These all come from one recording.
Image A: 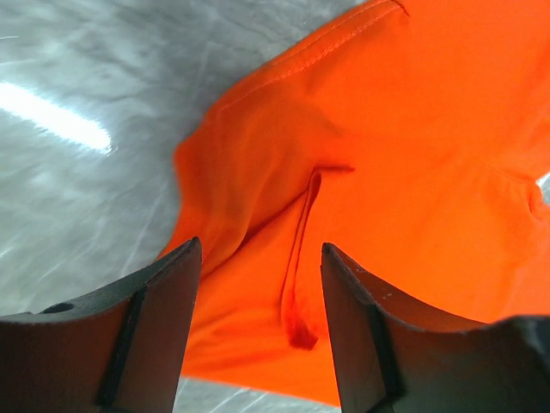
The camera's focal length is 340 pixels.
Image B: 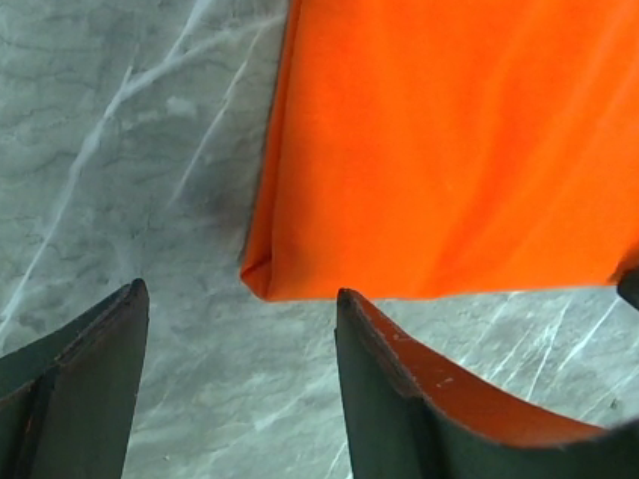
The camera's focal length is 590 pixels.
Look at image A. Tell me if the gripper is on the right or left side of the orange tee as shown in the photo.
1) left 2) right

1

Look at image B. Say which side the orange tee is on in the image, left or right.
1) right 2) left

1

